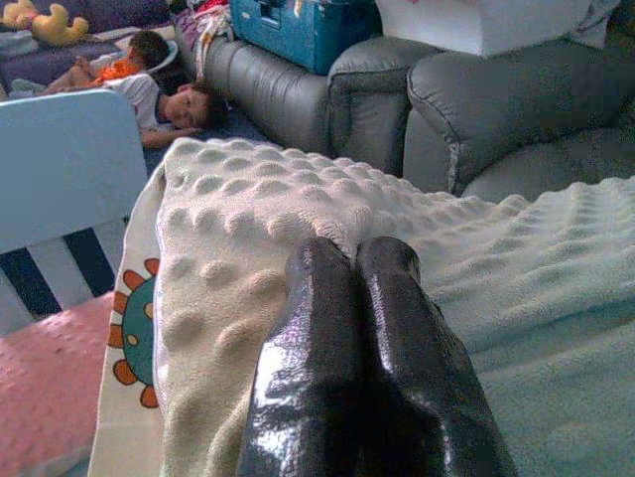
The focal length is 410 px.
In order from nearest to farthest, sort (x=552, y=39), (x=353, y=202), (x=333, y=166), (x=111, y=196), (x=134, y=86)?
(x=353, y=202), (x=333, y=166), (x=111, y=196), (x=552, y=39), (x=134, y=86)

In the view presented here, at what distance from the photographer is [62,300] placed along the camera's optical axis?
22.77 inches

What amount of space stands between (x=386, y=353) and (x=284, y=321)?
1.7 centimetres

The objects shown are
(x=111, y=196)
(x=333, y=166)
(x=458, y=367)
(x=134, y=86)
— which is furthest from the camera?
(x=134, y=86)

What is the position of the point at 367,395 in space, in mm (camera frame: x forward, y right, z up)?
(61, 7, -23)

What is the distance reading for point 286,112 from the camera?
1.144 metres

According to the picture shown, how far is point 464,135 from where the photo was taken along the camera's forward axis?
2.341ft

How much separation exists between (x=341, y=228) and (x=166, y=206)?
66 mm

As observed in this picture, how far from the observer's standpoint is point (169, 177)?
0.513 feet

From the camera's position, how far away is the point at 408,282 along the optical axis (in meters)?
0.074

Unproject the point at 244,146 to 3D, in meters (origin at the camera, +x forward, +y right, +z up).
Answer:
(0.179, -0.034, 0.042)

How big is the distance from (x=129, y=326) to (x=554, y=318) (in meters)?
0.163

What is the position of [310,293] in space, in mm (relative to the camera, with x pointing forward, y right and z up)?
(70, -2, -9)

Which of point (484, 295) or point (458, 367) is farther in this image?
point (484, 295)

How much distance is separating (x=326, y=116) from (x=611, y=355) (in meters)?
1.008

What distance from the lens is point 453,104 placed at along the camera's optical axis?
721mm

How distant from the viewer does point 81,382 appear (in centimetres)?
47.1

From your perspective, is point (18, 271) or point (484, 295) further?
point (18, 271)

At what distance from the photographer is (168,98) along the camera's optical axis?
1.311 metres

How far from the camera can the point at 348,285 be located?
0.076m

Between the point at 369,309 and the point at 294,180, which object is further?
the point at 294,180

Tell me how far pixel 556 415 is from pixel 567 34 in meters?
1.047

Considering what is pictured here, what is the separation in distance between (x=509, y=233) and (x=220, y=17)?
160.6cm
